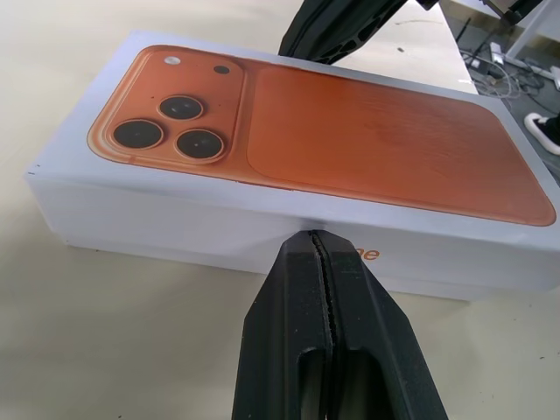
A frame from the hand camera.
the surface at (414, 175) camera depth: 11.3 cm
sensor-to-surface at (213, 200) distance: 9.4 cm
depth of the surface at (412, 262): 11.2 cm
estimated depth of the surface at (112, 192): 9.5 cm
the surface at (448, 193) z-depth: 11.0 cm
